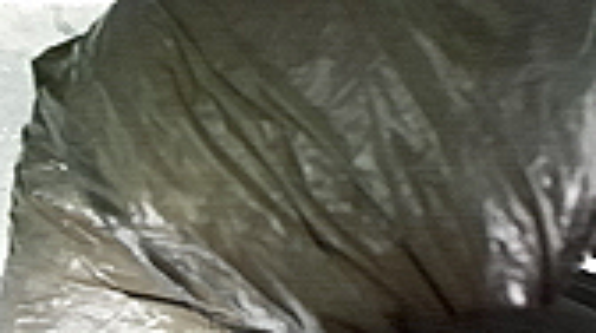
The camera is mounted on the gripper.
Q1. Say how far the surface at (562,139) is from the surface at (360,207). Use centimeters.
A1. 8.2 centimetres

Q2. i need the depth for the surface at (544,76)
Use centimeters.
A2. 12.5 centimetres

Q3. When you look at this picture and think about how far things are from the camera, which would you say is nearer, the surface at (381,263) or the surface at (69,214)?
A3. the surface at (381,263)

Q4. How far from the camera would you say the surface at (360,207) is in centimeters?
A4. 12.4 centimetres

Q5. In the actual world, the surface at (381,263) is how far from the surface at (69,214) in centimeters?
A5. 15.2 centimetres

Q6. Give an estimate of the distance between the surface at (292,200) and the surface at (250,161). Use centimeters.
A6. 2.3 centimetres

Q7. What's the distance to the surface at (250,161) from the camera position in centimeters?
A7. 13.0 centimetres

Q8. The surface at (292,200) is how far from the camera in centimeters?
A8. 12.7 centimetres

